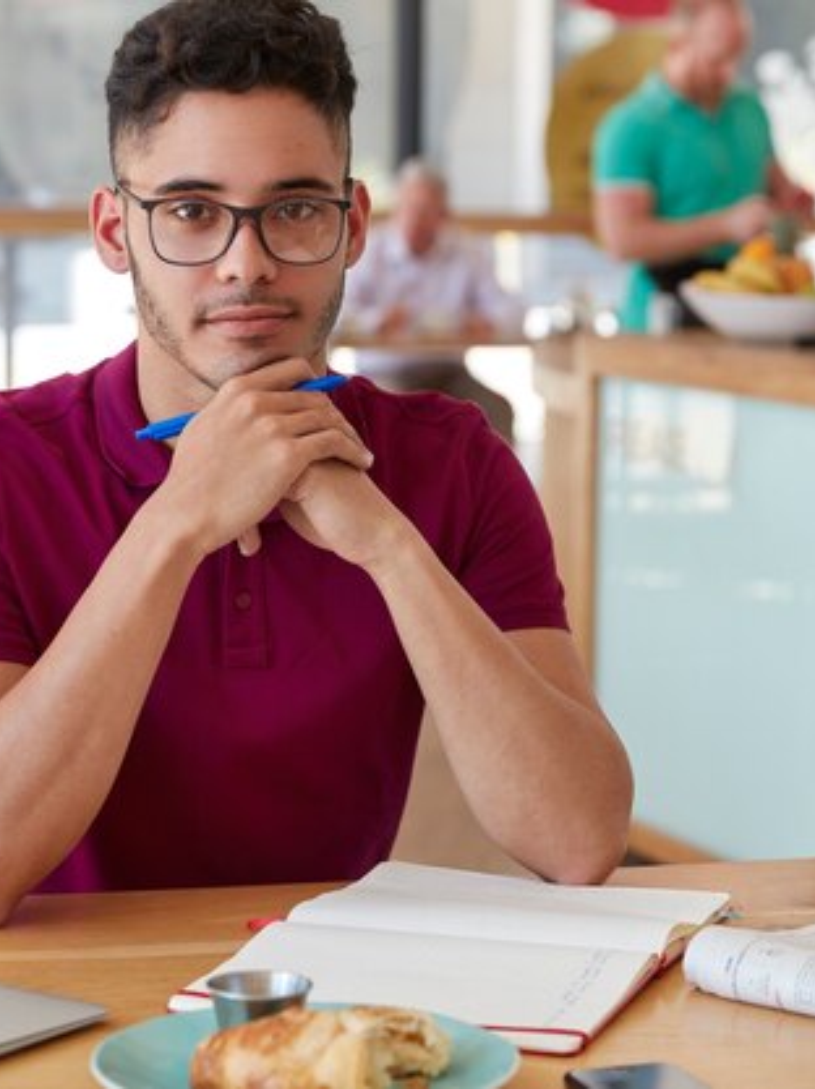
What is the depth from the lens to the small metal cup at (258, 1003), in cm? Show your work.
Edges: (211, 1007), (310, 979)
Physical size parallel to the image plane ≈ 4.7 cm
Size in the image = √((310 - 211)² + (1007 - 979)²) = 103 px
Focal length ≈ 2550 px
Distance = focal length × physical size / size in the image = 2550 × 4.7 / 103 = 116.4 cm
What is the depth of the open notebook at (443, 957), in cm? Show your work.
Edges: (219, 967), (729, 897)
Physical size parallel to the image plane ≈ 28.3 cm
Size in the image = √((729 - 219)² + (967 - 897)²) = 515 px
Distance = focal length × physical size / size in the image = 2550 × 28.3 / 515 = 140.1 cm
